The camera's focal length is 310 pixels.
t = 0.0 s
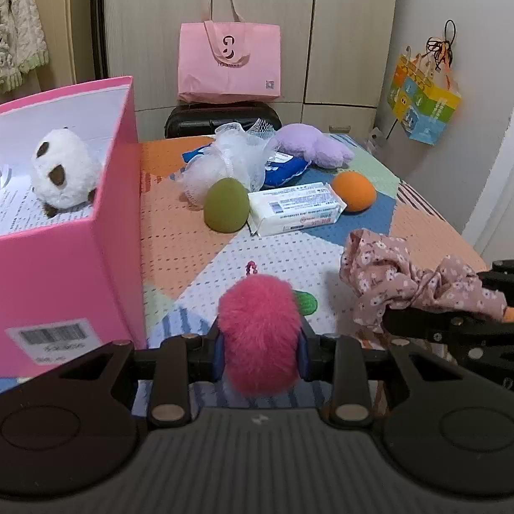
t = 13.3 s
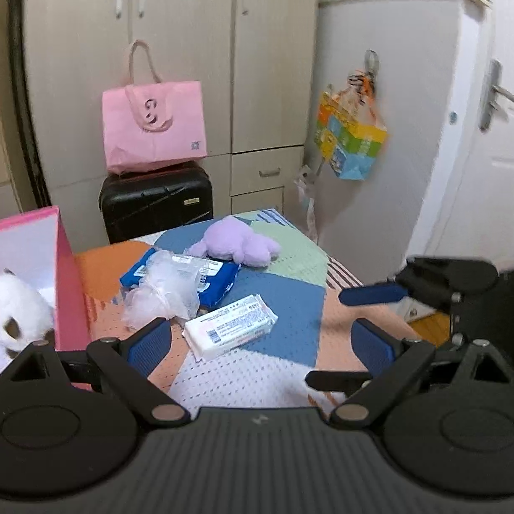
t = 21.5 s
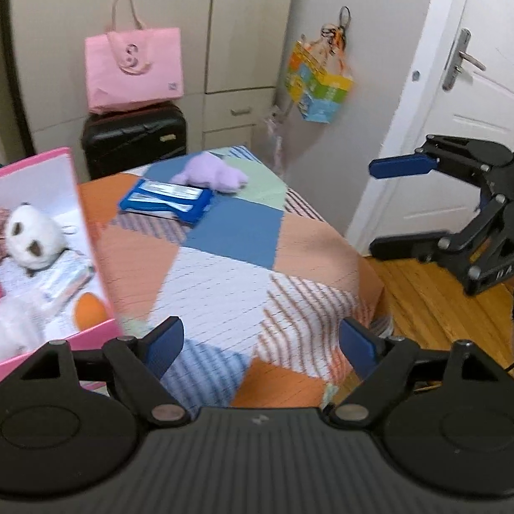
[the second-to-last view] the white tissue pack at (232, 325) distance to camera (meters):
0.30
